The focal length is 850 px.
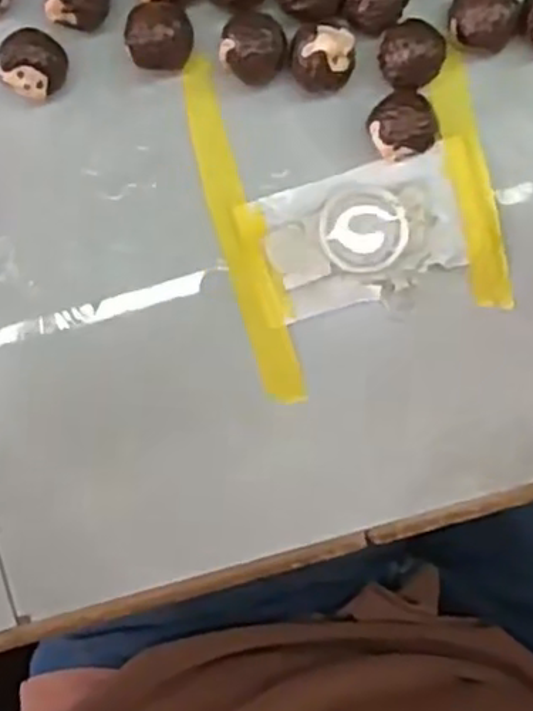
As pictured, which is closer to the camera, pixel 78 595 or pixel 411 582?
pixel 78 595

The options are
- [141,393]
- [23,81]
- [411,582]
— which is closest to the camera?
[23,81]

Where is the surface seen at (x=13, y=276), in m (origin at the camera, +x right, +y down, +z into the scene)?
(-0.097, -0.030, 0.321)

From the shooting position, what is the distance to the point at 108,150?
32.2 cm

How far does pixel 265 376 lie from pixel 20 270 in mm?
103

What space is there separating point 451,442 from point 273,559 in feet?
0.280

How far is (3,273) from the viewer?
320 millimetres

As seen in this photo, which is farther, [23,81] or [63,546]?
[63,546]

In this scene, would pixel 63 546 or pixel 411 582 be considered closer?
pixel 63 546

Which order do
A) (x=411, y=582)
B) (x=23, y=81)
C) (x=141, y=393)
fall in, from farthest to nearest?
(x=411, y=582), (x=141, y=393), (x=23, y=81)

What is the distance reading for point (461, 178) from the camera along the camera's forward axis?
0.330 meters

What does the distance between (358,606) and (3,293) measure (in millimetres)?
244

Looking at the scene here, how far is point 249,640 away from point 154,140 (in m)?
0.258

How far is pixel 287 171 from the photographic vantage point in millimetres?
329

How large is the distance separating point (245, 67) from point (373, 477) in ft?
0.543

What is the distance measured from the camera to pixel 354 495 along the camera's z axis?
0.342 meters

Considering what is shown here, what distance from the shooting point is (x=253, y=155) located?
0.328m

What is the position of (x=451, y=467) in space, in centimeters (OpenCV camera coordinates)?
(7.3, 4.4, 34.2)

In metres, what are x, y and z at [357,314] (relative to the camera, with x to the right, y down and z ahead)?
(0.035, -0.016, 0.332)

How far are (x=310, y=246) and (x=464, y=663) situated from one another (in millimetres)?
227

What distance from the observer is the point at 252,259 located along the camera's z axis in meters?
0.330

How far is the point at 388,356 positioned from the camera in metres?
0.335

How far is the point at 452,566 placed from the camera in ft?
1.540
